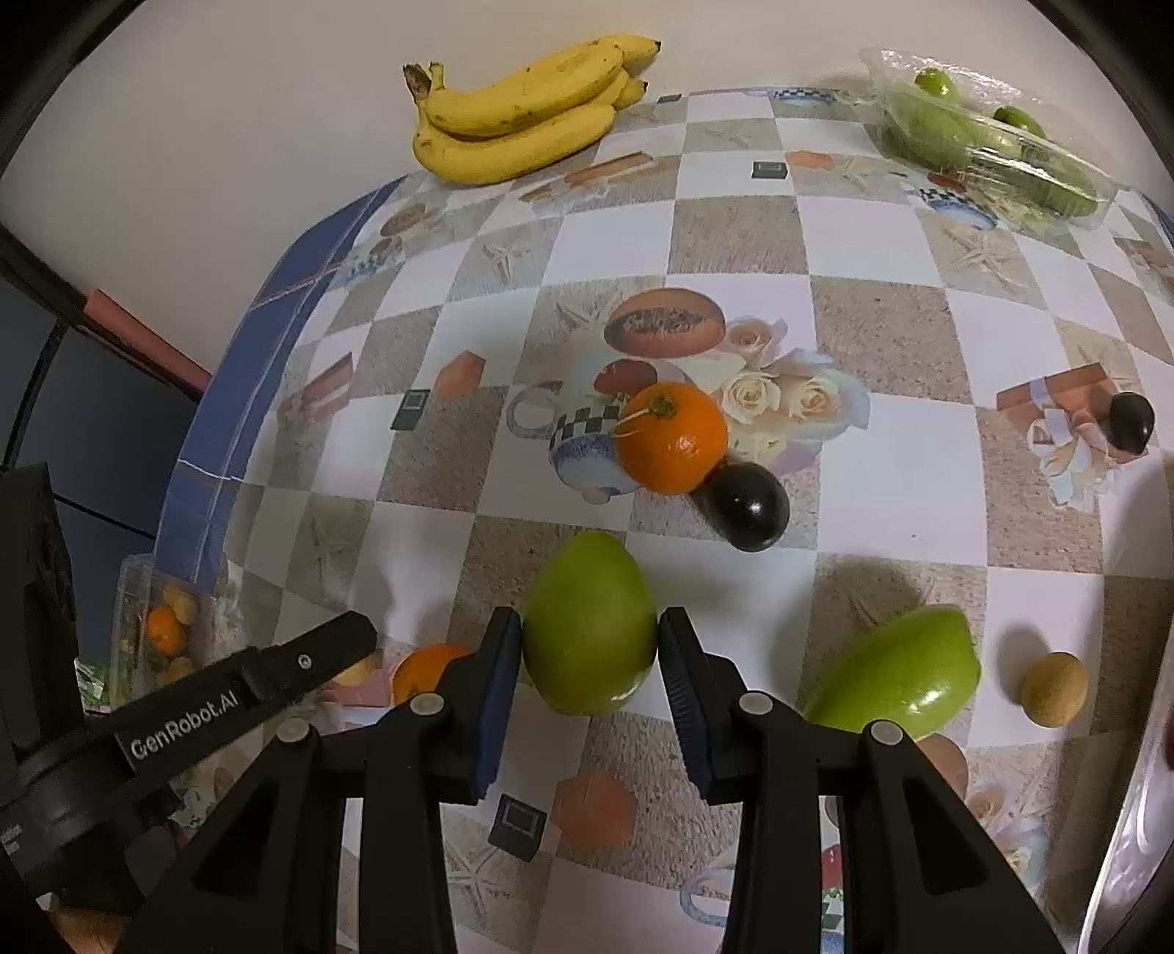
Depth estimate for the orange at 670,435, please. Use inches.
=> Its depth is about 5.2 in.
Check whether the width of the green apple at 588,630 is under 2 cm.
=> no
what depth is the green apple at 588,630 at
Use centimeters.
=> Looks like 10.7 cm.
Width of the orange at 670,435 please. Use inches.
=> Probably around 1.3 in.
